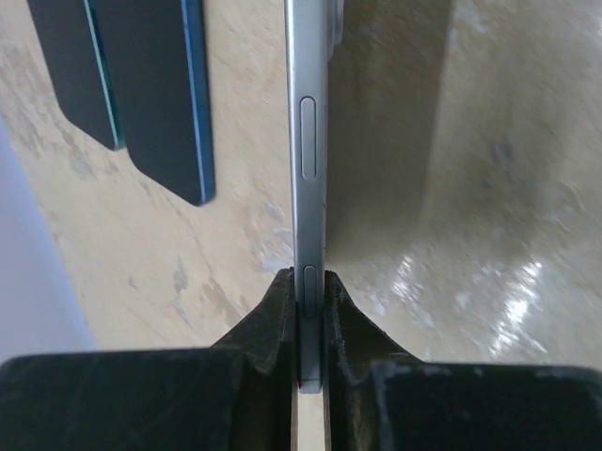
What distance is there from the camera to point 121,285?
38.8cm

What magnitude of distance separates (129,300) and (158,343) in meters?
0.050

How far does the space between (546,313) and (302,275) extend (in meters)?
0.085

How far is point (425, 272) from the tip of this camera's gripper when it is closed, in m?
0.045

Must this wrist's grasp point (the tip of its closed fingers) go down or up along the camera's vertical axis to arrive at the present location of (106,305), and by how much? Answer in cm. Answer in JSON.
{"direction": "down", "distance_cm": 6.0}

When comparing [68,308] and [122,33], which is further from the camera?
[68,308]

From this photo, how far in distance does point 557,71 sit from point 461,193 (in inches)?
1.70

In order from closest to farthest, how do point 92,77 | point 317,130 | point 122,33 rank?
point 317,130 < point 122,33 < point 92,77

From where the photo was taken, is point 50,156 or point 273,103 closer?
point 273,103

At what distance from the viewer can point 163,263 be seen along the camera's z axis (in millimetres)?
304

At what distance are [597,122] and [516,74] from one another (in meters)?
0.023

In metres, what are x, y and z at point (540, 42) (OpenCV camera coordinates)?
(0.060, -0.046, 0.099)

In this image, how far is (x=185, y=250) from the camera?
0.272 m

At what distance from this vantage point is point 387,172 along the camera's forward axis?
0.476 ft

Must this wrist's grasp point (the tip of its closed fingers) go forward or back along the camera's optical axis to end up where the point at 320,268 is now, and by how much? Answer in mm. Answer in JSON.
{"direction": "back", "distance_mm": 44}

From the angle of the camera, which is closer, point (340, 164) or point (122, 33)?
point (340, 164)

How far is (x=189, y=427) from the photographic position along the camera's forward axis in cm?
3.1

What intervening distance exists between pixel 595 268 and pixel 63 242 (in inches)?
19.19

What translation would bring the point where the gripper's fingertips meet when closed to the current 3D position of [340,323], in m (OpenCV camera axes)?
(0.006, -0.006, -0.055)

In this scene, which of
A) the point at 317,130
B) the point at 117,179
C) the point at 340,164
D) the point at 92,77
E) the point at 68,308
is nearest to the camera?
the point at 317,130

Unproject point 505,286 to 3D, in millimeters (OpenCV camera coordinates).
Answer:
(69, 20, 134)

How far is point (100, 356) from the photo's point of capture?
0.035 m

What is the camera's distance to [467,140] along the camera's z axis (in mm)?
122

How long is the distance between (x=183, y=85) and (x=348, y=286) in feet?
0.383

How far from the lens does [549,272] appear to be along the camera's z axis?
12.2 cm

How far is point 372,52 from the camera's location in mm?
129

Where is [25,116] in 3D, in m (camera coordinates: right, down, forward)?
(-0.233, -0.093, 0.352)
